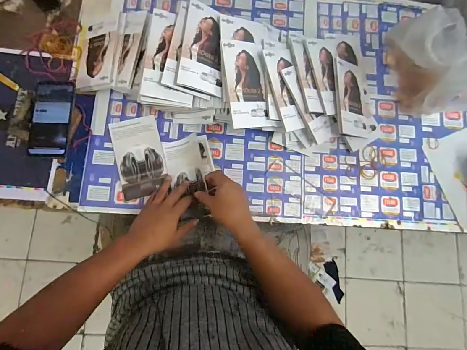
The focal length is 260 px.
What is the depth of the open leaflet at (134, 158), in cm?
56.9
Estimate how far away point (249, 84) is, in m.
0.526
